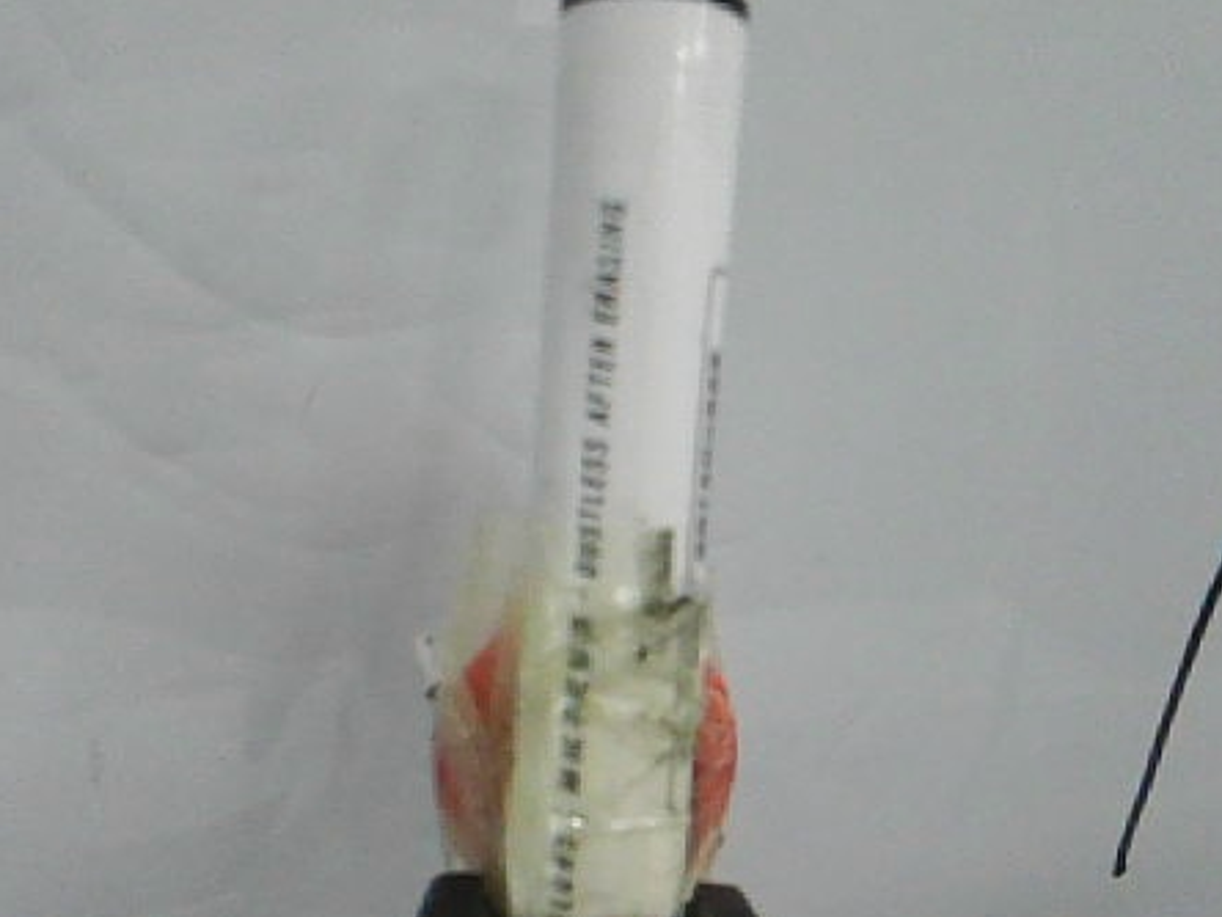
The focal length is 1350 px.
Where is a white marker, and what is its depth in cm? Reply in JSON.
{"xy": [609, 665], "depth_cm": 11.6}
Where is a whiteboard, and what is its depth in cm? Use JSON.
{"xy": [127, 307], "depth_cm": 13.5}
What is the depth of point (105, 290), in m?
0.13
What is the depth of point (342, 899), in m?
0.17
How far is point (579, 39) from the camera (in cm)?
11.2
